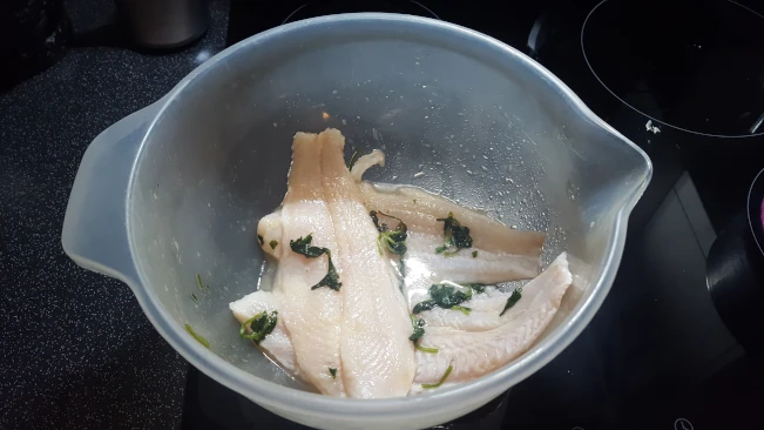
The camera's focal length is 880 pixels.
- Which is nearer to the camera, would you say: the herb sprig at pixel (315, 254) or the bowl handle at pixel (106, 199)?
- That's the bowl handle.
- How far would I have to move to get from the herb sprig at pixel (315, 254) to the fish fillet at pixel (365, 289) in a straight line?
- 3.7 cm or so.
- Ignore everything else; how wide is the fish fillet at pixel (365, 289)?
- Around 6.3 cm across.
